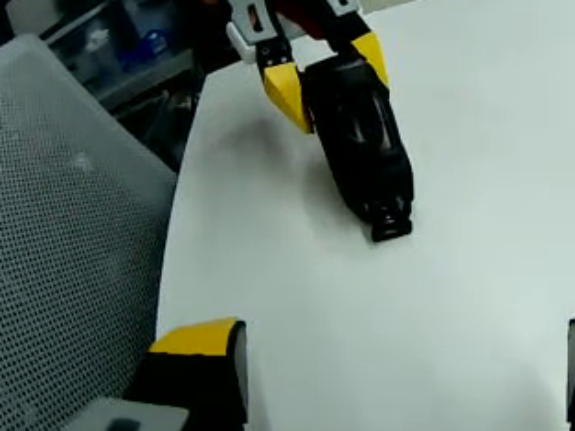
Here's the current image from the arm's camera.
Question: Guess how far the spot at 223,74 is from the lens.
Answer: 56.2 centimeters

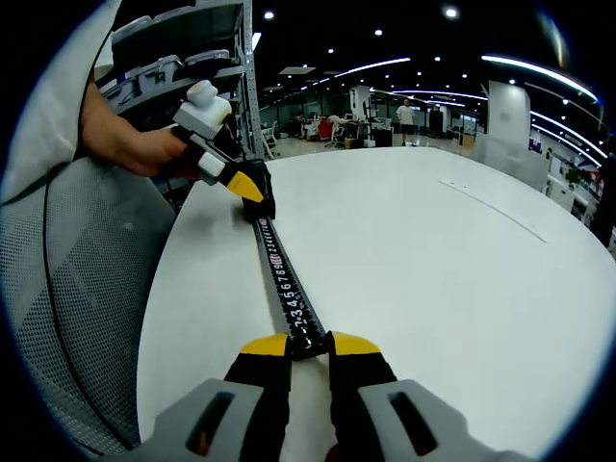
Question: Guess how far the spot at 384,105 is from the lens.
Answer: 513.4 centimeters

